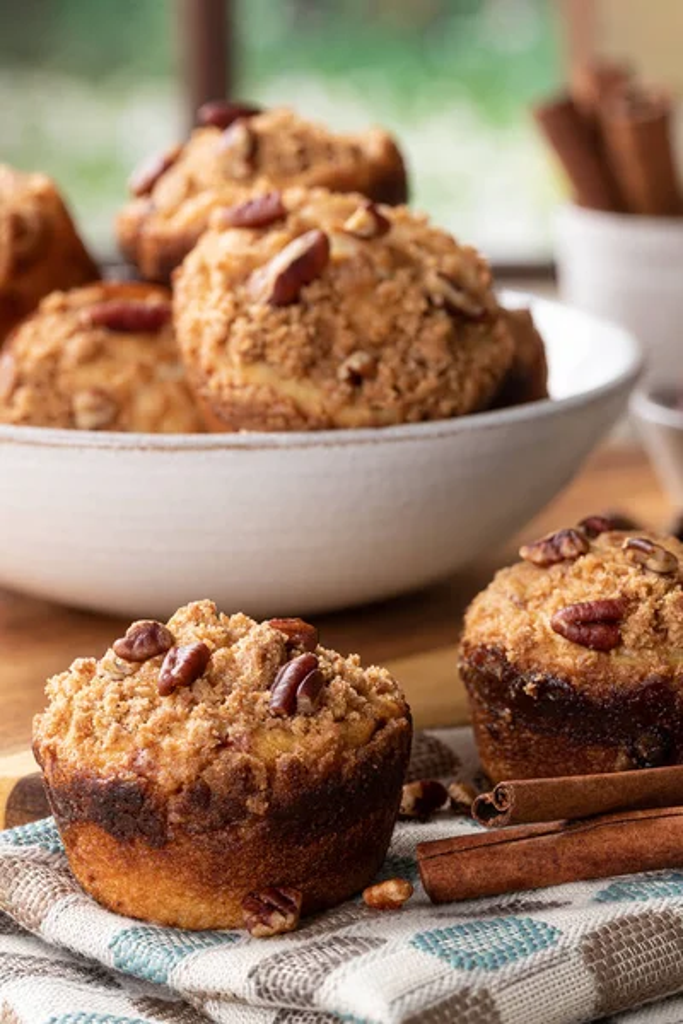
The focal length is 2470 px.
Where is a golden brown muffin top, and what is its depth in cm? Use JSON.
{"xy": [212, 704], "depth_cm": 50.2}
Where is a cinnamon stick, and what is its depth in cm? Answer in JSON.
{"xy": [579, 154], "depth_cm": 87.4}
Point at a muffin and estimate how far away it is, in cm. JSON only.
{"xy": [222, 768], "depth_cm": 49.1}
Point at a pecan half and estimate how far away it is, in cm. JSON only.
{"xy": [127, 316], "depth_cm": 64.9}
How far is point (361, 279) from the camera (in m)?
0.614
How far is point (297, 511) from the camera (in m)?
0.622
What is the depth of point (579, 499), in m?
0.801
